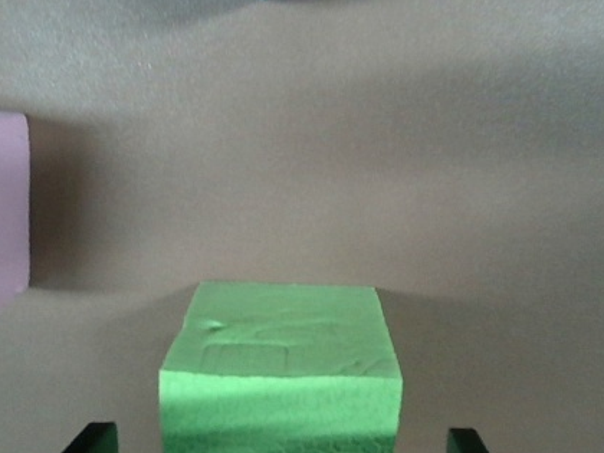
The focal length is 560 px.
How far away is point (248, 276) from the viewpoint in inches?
7.61

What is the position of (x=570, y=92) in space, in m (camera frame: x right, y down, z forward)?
(0.085, -0.043, 0.176)

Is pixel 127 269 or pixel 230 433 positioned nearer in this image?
pixel 230 433

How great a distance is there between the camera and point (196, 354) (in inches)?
5.76

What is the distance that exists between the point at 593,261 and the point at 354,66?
0.105 m

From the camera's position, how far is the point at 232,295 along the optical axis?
183mm

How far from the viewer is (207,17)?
0.569 ft

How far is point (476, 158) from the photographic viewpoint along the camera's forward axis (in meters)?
0.181

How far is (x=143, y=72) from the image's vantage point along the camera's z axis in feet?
0.583

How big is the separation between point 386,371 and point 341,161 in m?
0.073

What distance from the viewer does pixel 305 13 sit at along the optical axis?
0.172m

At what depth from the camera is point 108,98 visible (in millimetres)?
180

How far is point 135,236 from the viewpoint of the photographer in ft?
0.625

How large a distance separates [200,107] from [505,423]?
158 mm

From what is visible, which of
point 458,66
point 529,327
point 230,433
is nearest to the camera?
point 230,433

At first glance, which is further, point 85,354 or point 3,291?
point 85,354

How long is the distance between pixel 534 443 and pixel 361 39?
0.160 m

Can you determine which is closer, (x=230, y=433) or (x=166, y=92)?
(x=230, y=433)

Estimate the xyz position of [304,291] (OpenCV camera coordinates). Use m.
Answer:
(0.001, 0.022, 0.189)

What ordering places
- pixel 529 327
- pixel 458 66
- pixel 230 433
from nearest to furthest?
pixel 230 433 < pixel 458 66 < pixel 529 327

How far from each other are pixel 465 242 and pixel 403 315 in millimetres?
33

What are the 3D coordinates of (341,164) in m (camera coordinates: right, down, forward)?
(0.013, -0.020, 0.183)

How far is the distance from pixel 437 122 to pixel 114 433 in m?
0.133
